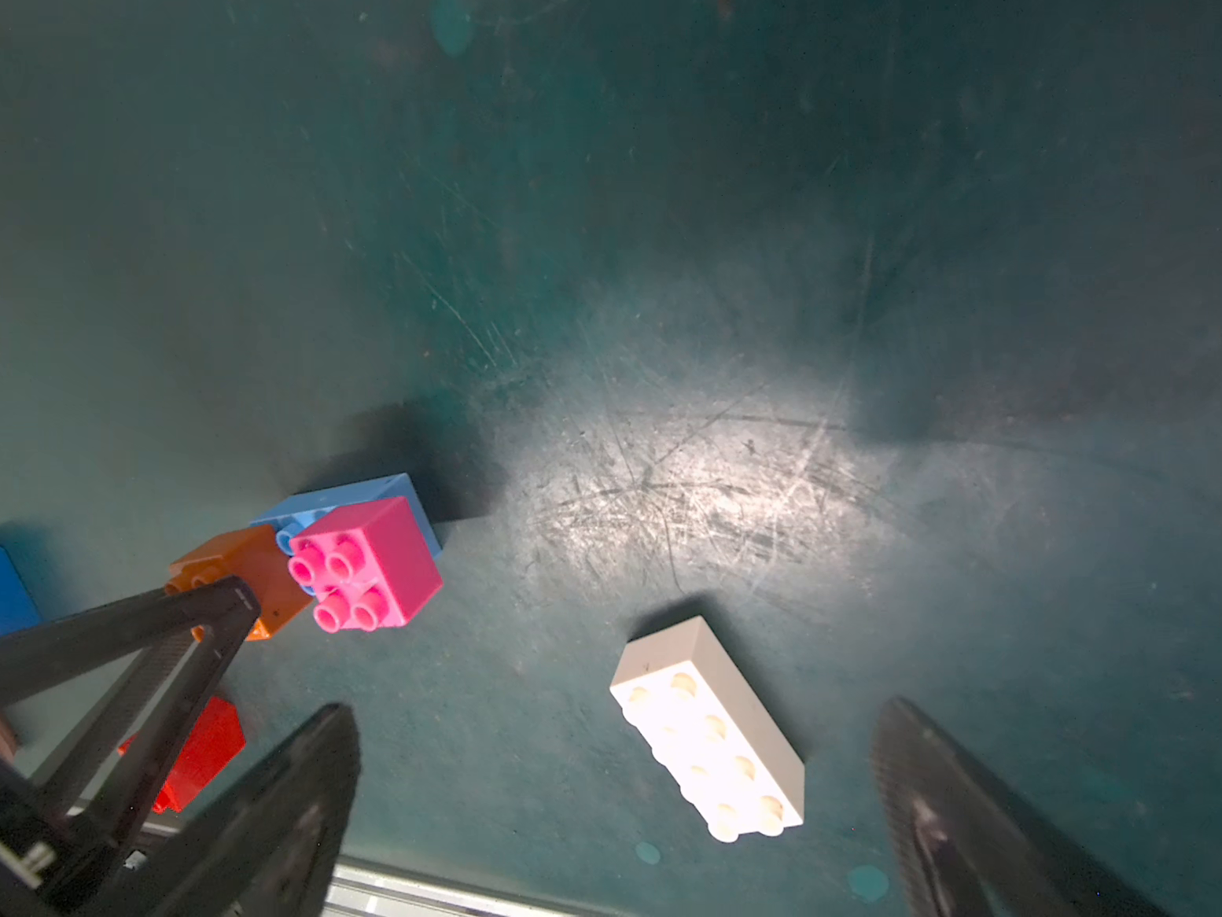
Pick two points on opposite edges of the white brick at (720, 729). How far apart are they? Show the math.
Physical span ≈ 3.7 cm
Edge pixels: (664, 768), (760, 702)
Apparent span = √((760 - 664)² + (768 - 702)²) = 116 px
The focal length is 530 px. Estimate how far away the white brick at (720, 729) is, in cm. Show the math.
Depth = focal length · physical span / apparent span = 530 · 3.7 / 116 = 16.9 cm
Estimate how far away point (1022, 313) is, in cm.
11.4
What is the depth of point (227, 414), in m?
0.210
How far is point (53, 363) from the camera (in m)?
0.236
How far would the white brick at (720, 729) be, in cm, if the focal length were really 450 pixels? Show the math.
Depth = focal length · physical span / apparent span = 450 · 3.7 / 116 = 14.4 cm
